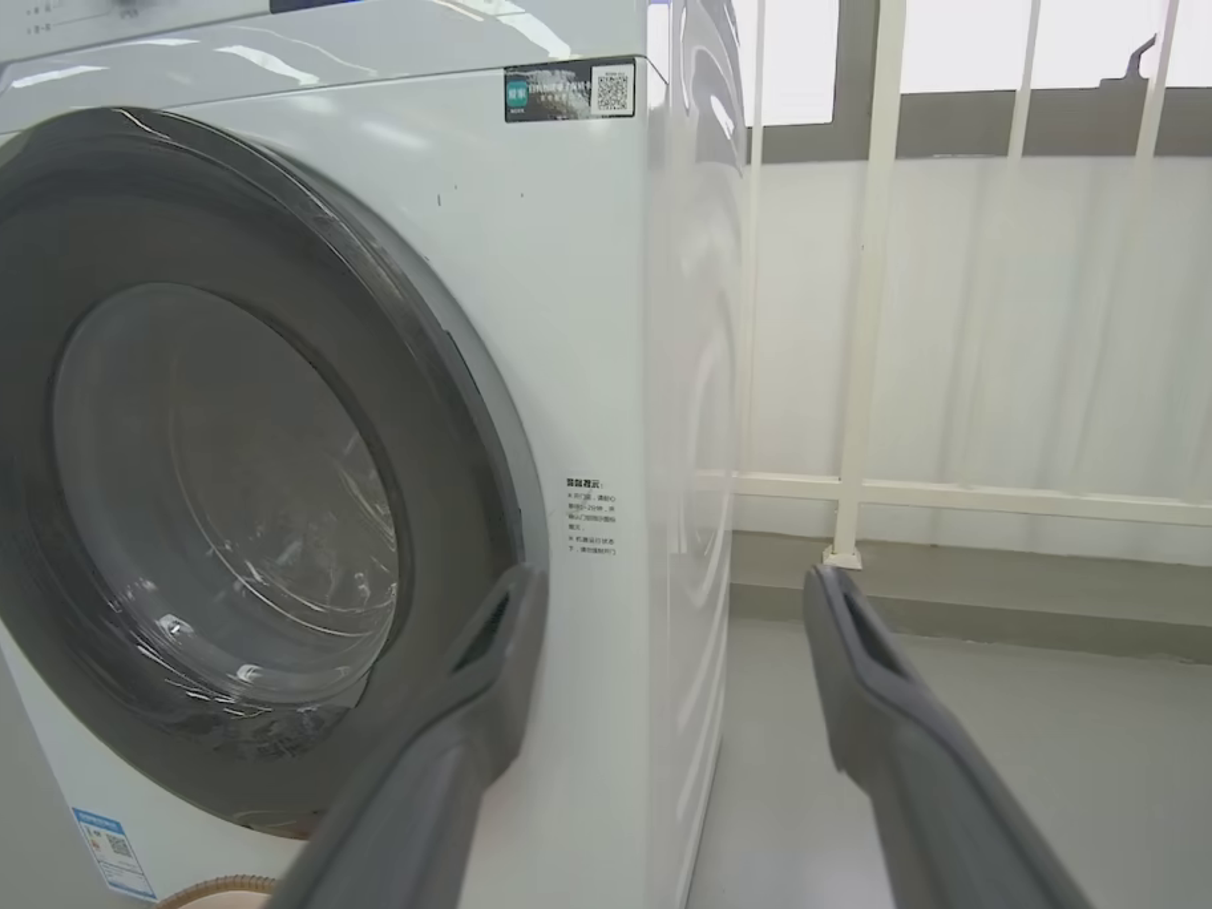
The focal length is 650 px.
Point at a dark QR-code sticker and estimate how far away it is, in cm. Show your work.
Location: (556, 91)
Endpoints: (504, 94), (634, 87)
Size in the image = sqrt((634 - 504)^2 + (94 - 87)^2) = 130 px
Actual size: about 6.3 cm
Depth = focal length * actual size / size in the image = 650 * 6.3 / 130 = 31.5 cm
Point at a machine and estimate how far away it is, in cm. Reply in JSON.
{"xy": [302, 247], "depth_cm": 31.7}
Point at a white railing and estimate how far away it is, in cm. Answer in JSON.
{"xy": [851, 489], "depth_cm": 112.1}
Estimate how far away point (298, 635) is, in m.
0.50
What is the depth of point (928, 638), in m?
1.12
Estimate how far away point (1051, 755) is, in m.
0.85
